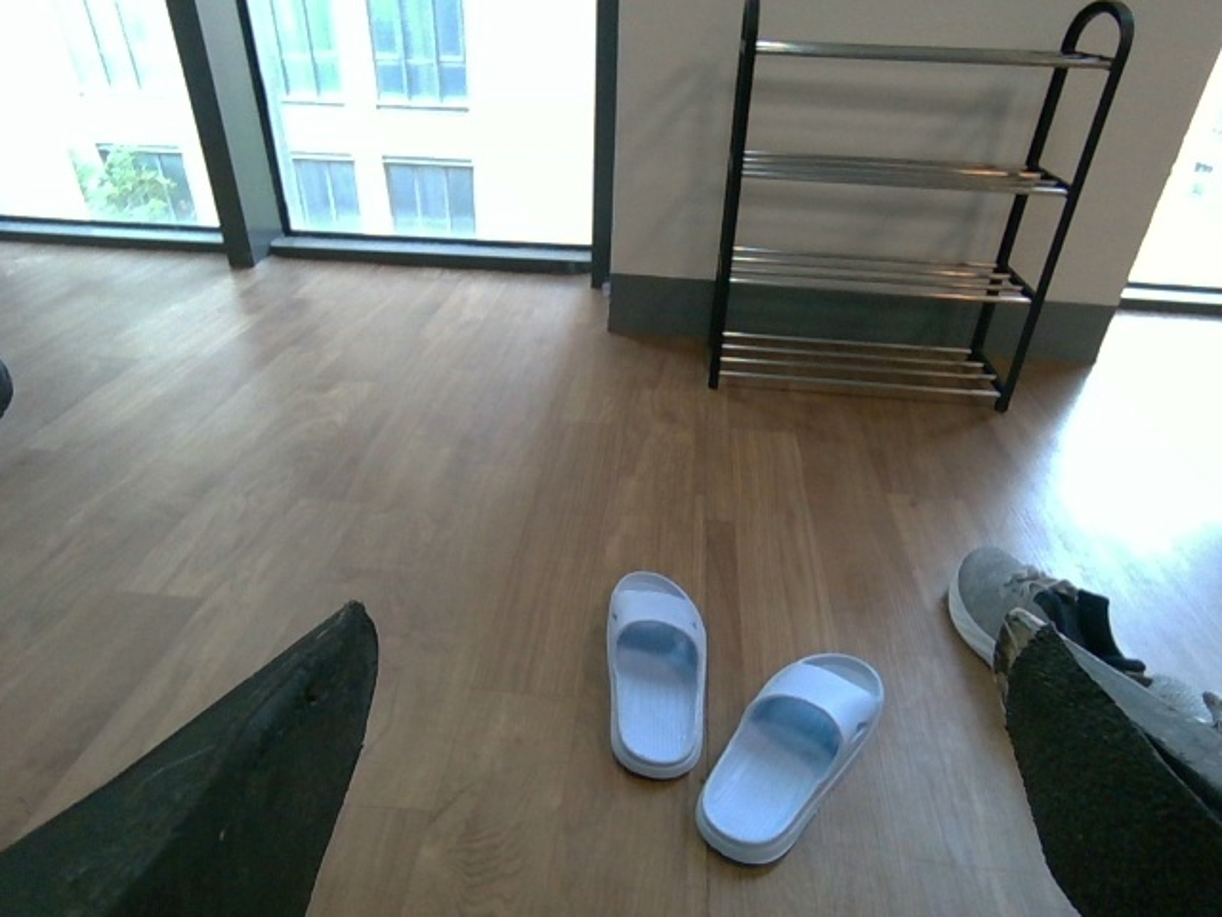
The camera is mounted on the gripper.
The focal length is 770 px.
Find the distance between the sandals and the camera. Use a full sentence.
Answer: In this image, the depth of the sandals is roughly 700 mm.
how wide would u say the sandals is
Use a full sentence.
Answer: The estimated width of the sandals is 87 mm.
